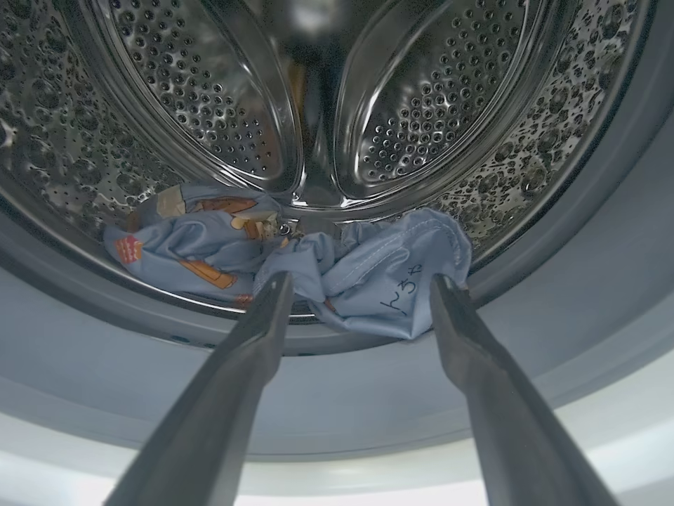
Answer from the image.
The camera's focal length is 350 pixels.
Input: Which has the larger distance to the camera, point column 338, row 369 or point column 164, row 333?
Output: point column 164, row 333
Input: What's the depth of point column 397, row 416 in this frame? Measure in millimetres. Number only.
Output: 164
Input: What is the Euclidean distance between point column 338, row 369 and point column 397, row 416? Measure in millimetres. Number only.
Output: 45
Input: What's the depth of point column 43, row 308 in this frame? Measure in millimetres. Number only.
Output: 205
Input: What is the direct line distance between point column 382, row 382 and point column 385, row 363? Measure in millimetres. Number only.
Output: 10
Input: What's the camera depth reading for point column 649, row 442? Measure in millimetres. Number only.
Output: 136
